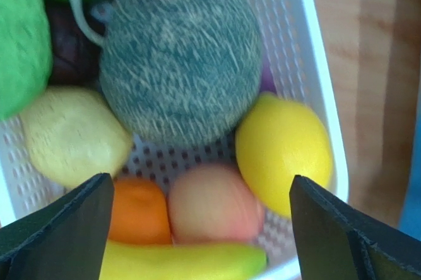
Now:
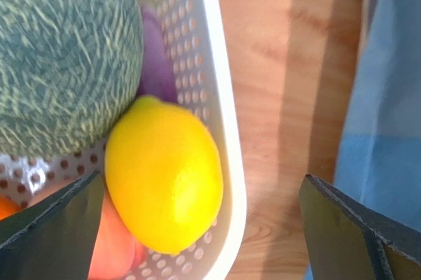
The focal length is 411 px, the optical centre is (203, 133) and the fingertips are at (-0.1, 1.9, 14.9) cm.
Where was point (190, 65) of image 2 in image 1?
[289, 66]
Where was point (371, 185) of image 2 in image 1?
out of view
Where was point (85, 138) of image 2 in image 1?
[225, 128]
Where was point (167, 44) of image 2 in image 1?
[266, 51]
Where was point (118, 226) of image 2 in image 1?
[248, 195]
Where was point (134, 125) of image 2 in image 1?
[263, 114]
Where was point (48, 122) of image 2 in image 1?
[205, 115]
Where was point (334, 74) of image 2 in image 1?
[401, 68]
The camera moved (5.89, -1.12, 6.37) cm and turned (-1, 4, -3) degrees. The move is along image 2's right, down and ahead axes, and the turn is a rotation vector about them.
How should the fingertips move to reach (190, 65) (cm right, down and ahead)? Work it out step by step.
Match in image 1: (289, 66)
Lens distortion: small
Without the rotation = (289, 66) rotated by (1, -4, 3) degrees = (263, 63)
Parallax in x = 263 - 190 = 73 px
Pixels from centre = 263 - 203 = 60 px
Depth = (focal length * move right - pixels from centre * move ahead) / parallax = (411 * 5.89 - 60 * 6.37) / 73 = (2420.79 - 382.2) / 73 = 2038.59 / 73 = 27.9 cm
Right of the camera = (x - centre x) * depth / focal length = (190 - 203) * 27.9 / 411 = -0.9 cm
Down from the camera = (y - centre y) * depth / focal length = (65 - 133) * 27.9 / 411 = -4.6 cm
From the fingertips = (right, down, depth) - fingertips = (-0.9, -4.6, 27.9) - (-0.1, 1.9, 14.9) = (-0.8, -6.5, 13.0) cm
Between the fingers? no
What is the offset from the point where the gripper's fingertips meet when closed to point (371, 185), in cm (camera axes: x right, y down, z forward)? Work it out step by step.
Match in image 1: out of view, so can't triangulate
Estimated depth: about 29.3 cm
Right of the camera = (x - centre x) * depth / focal length = (371 - 203) * 29.3 / 411 = 12.0 cm
Down from the camera = (y - centre y) * depth / focal length = (185 - 133) * 29.3 / 411 = 3.7 cm
From the fingertips = (right, down, depth) - fingertips = (12.0, 3.7, 29.3) - (-0.1, 1.9, 14.9) = (12.1, 1.8, 14.4) cm
Between the fingers? no
